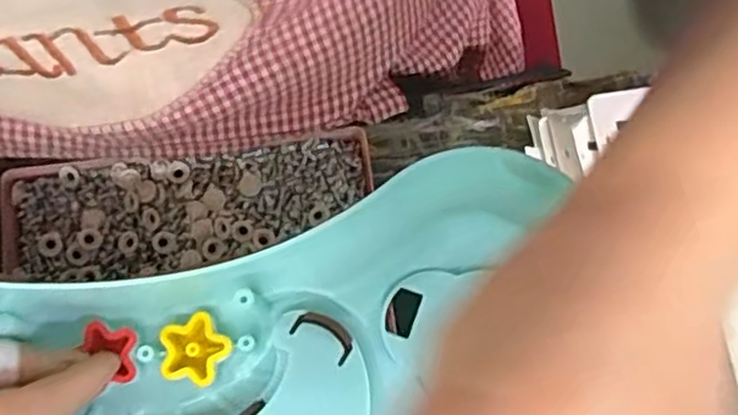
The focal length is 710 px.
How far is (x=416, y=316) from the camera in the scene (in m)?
0.259

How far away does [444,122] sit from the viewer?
1.115 feet

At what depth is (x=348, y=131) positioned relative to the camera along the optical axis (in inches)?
12.81

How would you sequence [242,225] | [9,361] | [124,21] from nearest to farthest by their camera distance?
[124,21]
[9,361]
[242,225]

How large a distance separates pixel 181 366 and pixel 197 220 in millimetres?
70

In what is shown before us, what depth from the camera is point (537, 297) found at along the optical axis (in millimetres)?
168

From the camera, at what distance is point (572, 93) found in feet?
1.126

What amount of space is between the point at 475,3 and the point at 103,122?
0.211 m

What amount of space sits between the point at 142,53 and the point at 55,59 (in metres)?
0.026

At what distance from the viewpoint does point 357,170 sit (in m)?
0.323

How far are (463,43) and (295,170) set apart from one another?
11.8cm

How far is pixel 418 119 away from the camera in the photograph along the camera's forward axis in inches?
13.22

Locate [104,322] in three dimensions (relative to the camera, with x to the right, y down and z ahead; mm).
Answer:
(-101, 44, 273)

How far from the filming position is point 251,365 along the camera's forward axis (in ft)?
0.880

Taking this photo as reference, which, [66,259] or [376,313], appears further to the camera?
[66,259]

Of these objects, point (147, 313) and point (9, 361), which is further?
point (147, 313)

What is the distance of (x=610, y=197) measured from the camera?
182mm

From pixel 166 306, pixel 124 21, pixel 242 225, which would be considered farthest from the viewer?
pixel 242 225

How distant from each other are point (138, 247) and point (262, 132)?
7.6cm

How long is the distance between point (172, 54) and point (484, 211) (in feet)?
0.389

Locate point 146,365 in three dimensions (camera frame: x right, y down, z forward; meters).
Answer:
(-0.084, 0.060, 0.269)

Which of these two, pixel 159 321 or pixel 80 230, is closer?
pixel 159 321

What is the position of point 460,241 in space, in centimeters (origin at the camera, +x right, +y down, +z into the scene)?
(3.3, 1.2, 25.6)
